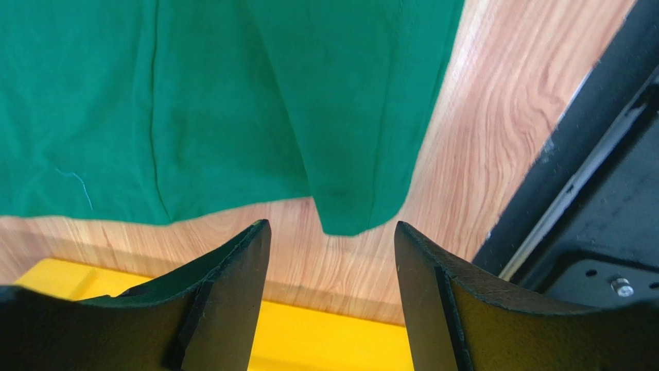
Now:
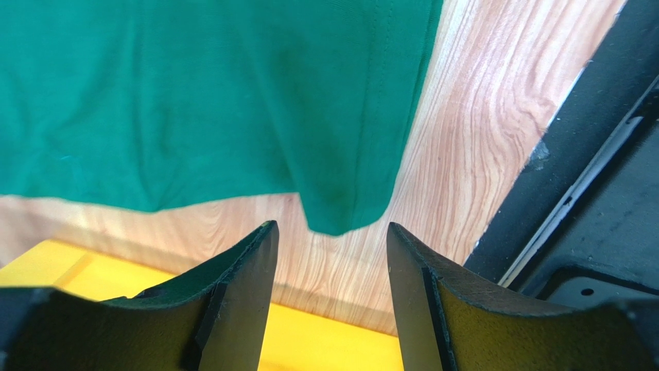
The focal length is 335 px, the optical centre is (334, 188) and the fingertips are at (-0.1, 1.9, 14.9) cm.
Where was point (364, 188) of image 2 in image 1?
[381, 188]
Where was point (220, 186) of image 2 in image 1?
[236, 195]
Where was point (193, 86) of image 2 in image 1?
[211, 96]
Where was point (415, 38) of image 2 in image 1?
[436, 44]
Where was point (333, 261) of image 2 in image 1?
[348, 260]
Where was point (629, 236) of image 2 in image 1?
[629, 219]
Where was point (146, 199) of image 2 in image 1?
[162, 212]
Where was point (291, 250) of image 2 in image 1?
[306, 252]
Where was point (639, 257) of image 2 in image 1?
[637, 238]
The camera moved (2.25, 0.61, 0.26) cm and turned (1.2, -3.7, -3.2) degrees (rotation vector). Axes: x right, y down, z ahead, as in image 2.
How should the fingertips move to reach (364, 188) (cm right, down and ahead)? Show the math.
Match in image 1: (381, 188)
Lens distortion: small
Corrected for the turn = (381, 188) rotated by (-1.2, 3.7, 3.2) degrees = (403, 198)
Shift in x = 403 - 364 = 39 px
Pixels from centre = 403 - 334 = 69 px
Depth = (focal length * move right - pixels from centre * move ahead) / shift = (335 * 2.25 - 69 * 0.26) / 39 = (753.75 - 17.94) / 39 = 735.81 / 39 = 18.9 cm
Right of the camera = (x - centre x) * depth / focal length = (364 - 334) * 18.9 / 335 = 1.7 cm
Down from the camera = (y - centre y) * depth / focal length = (188 - 188) * 18.9 / 335 = 0.0 cm
Offset = (right, down, depth) - fingertips = (1.7, 0.0, 18.9) - (-0.1, 1.9, 14.9) = (1.8, -1.9, 4.0) cm
Between the fingers? no
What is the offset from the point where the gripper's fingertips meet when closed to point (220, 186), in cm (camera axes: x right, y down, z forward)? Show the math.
Match in image 1: (236, 195)
Lens distortion: small
Corrected for the turn = (236, 195) rotated by (-1.2, 3.7, 3.2) degrees = (259, 197)
Shift in x = 259 - 220 = 39 px
Pixels from centre = 259 - 334 = -75 px
Depth = (focal length * move right - pixels from centre * move ahead) / shift = (335 * 2.25 - (-75) * 0.26) / 39 = (753.75 - (-19.5)) / 39 = 773.25 / 39 = 19.8 cm
Right of the camera = (x - centre x) * depth / focal length = (220 - 334) * 19.8 / 335 = -6.7 cm
Down from the camera = (y - centre y) * depth / focal length = (186 - 188) * 19.8 / 335 = -0.1 cm
Offset = (right, down, depth) - fingertips = (-6.7, -0.1, 19.8) - (-0.1, 1.9, 14.9) = (-6.6, -2.0, 4.9) cm
Between the fingers? no
